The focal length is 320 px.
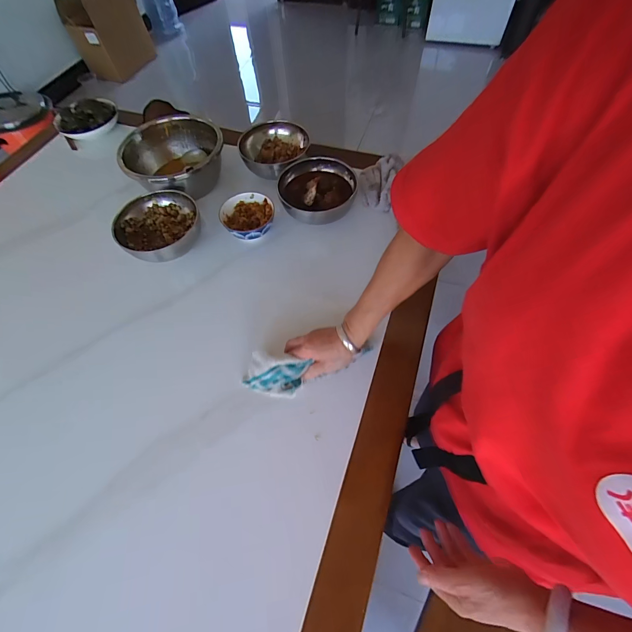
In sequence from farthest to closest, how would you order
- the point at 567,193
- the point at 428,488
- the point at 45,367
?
the point at 428,488, the point at 45,367, the point at 567,193

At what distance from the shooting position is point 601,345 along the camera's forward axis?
0.159 metres

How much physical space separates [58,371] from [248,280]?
0.384 metres

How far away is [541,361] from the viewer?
0.185 m

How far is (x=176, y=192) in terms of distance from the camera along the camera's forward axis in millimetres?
690

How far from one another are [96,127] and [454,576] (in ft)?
4.233

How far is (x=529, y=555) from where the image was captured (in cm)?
36.4

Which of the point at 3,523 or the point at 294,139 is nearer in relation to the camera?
the point at 3,523

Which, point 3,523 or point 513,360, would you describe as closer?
point 513,360

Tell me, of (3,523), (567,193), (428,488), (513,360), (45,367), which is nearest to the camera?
(567,193)

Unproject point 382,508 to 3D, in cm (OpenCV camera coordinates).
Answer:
(9.2, 26.6, 43.7)

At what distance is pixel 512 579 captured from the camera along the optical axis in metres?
0.329

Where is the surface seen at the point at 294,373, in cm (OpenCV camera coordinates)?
(-3.4, 8.9, 49.3)

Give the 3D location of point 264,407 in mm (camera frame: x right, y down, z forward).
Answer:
(-83, 150, 514)

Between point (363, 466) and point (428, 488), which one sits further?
point (428, 488)

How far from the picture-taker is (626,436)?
15.3 centimetres

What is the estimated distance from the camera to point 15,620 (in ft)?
1.330

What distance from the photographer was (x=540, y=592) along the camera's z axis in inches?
12.34

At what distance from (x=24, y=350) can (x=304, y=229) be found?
583 mm

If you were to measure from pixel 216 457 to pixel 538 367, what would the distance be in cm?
45.3

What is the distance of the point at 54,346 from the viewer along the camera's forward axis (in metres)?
0.593

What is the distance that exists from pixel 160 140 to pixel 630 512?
3.332ft

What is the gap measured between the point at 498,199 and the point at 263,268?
0.526 metres
